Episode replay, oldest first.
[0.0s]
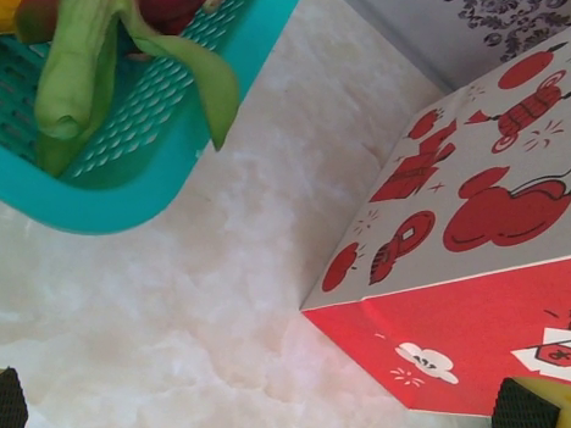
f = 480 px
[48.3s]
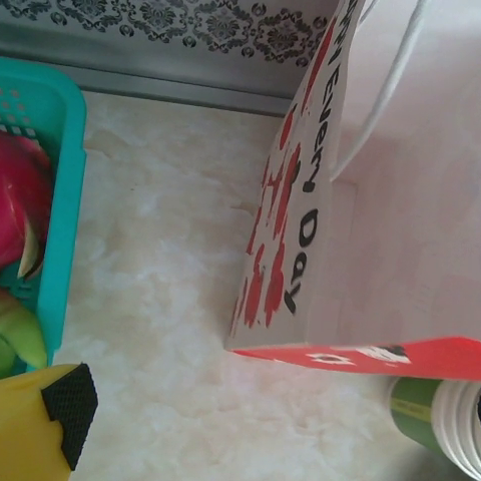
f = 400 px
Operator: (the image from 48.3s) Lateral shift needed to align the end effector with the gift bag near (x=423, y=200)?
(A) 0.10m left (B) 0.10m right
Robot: (B)
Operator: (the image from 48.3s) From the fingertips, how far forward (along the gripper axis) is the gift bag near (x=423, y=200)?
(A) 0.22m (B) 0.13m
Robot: (A)
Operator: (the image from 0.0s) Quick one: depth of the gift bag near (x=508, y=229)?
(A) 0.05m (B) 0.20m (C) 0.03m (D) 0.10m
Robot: (B)
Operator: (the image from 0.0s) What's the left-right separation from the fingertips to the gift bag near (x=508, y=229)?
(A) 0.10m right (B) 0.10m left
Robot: (A)
